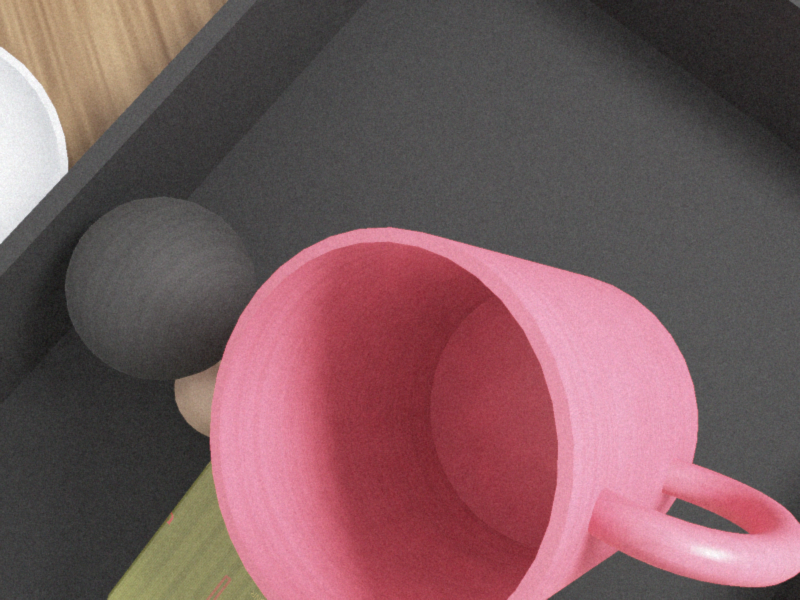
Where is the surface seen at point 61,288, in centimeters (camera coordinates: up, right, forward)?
(0.4, -12.8, 30.6)

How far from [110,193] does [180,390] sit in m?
0.075

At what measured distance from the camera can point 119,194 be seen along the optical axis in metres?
0.294

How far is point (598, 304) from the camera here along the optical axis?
0.661 ft

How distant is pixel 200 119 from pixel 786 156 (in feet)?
0.803

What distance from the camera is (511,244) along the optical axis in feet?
1.118

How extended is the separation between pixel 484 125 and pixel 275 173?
0.092 metres

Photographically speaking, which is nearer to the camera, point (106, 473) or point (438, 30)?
point (106, 473)

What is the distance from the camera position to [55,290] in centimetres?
30.3

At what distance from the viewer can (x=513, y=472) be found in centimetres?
26.3

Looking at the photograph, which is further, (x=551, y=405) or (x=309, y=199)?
(x=309, y=199)

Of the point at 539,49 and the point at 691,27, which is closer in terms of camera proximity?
the point at 691,27

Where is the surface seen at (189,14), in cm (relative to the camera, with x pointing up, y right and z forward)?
(12.8, -9.4, 36.3)

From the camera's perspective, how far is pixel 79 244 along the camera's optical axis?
26.3 cm

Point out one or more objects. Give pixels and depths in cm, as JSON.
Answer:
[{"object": "mug", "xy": [452, 432], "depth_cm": 27.5}]

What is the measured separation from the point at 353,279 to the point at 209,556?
3.94 inches

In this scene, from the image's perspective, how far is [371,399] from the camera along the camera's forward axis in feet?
0.817

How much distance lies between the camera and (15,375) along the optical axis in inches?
12.70
